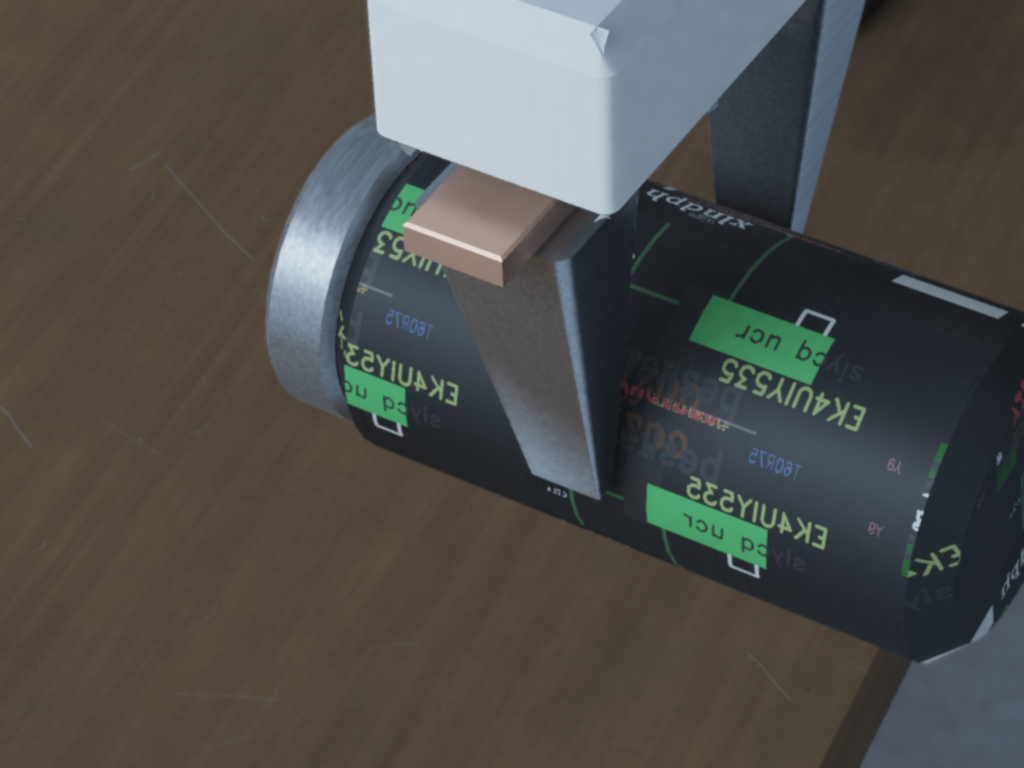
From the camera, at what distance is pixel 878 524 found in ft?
1.868

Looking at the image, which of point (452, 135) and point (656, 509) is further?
point (656, 509)

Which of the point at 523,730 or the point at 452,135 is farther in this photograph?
the point at 523,730

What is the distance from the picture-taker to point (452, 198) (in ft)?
1.741

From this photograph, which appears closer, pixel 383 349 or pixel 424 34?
pixel 424 34

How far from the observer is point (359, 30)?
1.001 meters

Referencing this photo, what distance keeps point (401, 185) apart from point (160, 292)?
321mm

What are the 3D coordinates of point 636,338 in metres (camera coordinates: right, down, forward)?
(0.021, -0.008, 0.588)

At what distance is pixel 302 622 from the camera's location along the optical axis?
843mm

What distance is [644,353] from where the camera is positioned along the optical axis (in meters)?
0.586

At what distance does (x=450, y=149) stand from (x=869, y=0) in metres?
0.479

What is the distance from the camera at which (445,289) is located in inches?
23.70

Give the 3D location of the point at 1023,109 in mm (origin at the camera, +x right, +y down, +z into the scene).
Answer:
(143, -76, 970)

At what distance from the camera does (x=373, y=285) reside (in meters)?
0.608

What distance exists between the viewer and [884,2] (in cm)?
99.8

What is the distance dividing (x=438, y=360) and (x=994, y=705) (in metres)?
1.146
